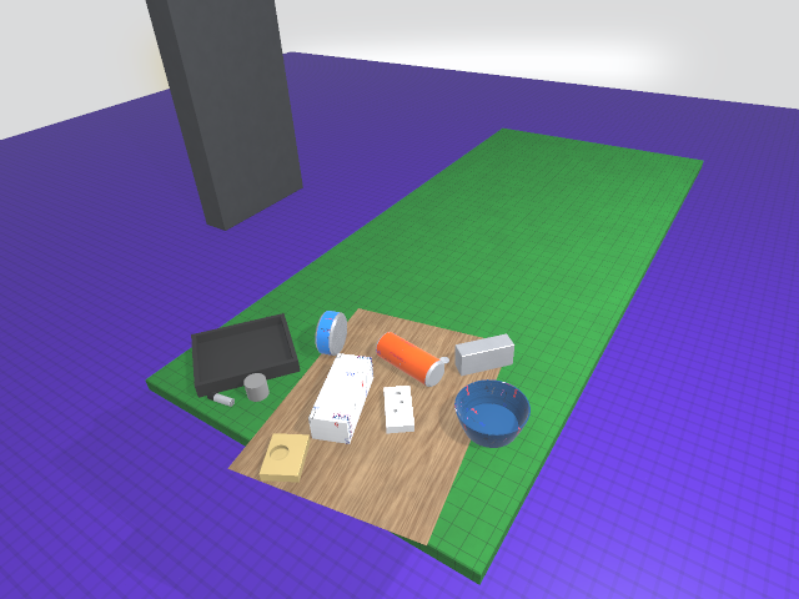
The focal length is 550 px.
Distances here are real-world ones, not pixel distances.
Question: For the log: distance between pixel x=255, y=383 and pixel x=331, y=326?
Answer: About 17 centimetres.

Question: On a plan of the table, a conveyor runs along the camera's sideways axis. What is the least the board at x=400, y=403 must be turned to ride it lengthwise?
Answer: About 86°.

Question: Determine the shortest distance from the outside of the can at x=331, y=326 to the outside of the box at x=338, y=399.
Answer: About 3 centimetres.

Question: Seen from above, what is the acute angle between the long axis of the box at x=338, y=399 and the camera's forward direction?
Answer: About 14°.

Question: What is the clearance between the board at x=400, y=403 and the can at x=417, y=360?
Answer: About 2 centimetres.

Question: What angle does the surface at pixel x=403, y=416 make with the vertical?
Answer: About 89°.

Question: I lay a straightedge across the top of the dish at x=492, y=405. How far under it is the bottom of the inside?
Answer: About 4 centimetres.

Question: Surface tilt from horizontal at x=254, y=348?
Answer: About 0°.

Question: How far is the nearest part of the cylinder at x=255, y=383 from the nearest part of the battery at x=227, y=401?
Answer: About 2 centimetres.

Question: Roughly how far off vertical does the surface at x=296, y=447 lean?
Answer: About 90°.

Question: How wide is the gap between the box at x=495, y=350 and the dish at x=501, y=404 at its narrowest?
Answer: About 7 centimetres.

